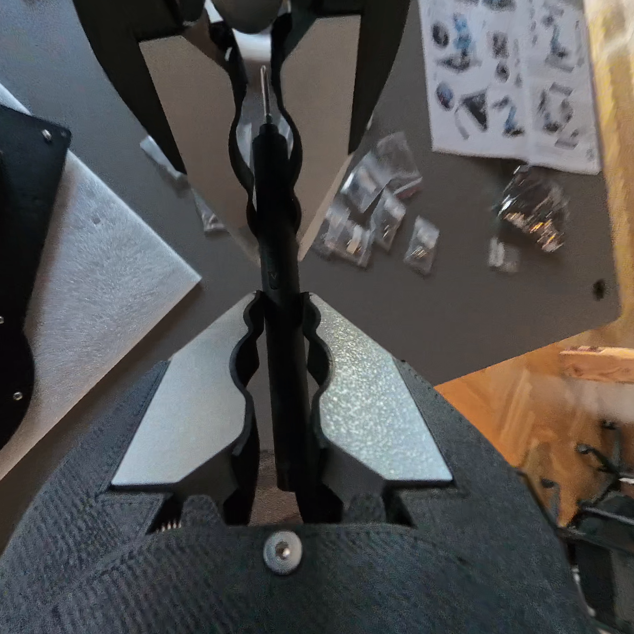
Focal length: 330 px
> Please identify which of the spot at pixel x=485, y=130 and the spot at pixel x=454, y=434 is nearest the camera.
the spot at pixel x=454, y=434
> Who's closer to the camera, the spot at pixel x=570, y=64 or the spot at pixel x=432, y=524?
the spot at pixel x=432, y=524
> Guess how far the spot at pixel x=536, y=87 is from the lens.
56.2 centimetres
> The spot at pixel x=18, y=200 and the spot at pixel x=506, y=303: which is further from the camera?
the spot at pixel x=506, y=303
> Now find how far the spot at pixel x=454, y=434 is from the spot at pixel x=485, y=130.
54.8 centimetres
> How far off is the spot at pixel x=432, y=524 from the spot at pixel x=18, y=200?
31.2 centimetres
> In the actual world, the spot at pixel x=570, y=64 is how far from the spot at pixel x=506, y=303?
45.6 centimetres
